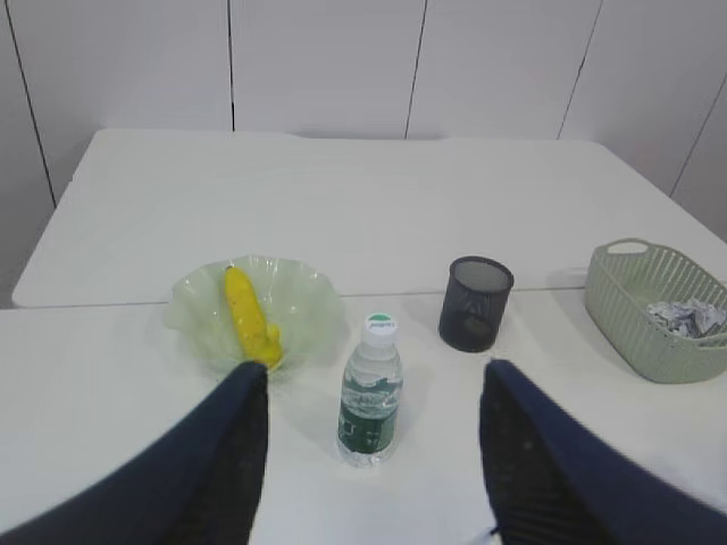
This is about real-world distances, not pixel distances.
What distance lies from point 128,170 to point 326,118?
45.3 cm

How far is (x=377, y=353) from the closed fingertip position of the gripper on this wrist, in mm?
399

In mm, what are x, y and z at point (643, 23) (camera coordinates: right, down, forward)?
(641, -531, 1295)

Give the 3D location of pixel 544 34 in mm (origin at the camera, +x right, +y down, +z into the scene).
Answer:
(407, -496, 1271)

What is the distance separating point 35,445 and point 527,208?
89.8 cm

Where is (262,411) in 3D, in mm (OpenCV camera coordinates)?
(-21, 32, 114)

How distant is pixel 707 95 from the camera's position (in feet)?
4.727

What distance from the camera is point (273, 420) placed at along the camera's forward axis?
0.625m

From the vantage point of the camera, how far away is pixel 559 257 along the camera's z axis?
3.196 feet

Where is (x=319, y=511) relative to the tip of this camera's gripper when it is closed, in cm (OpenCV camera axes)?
(-4.5, 21.7, 42.2)

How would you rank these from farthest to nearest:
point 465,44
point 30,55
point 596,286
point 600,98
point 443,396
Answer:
point 600,98, point 465,44, point 30,55, point 596,286, point 443,396

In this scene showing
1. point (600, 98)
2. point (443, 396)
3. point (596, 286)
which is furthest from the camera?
point (600, 98)

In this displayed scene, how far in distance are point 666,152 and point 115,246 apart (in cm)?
139.7

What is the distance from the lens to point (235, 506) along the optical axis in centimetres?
9.6

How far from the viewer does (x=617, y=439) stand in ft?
2.143

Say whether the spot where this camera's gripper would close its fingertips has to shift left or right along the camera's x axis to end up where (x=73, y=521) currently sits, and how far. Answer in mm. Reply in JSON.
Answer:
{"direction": "left", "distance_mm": 36}

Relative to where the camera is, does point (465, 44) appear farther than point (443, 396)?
Yes

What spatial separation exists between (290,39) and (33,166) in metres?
0.630

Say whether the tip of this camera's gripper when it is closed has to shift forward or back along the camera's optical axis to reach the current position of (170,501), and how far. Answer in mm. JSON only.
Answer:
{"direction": "back", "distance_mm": 51}

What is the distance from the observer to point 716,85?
4.684 feet

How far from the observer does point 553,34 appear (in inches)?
50.17

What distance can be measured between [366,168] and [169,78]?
0.453m

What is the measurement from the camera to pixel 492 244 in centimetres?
98.7

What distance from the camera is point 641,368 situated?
2.431 ft

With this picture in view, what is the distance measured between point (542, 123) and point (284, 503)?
1159 millimetres

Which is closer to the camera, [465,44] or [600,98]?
[465,44]

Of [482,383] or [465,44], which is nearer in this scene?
[482,383]
